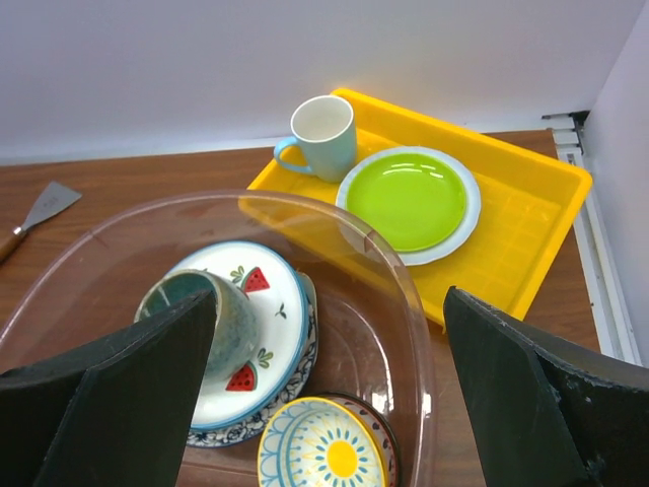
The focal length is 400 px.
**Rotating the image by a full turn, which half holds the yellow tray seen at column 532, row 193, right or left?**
right

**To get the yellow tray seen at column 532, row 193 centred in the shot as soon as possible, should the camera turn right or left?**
right

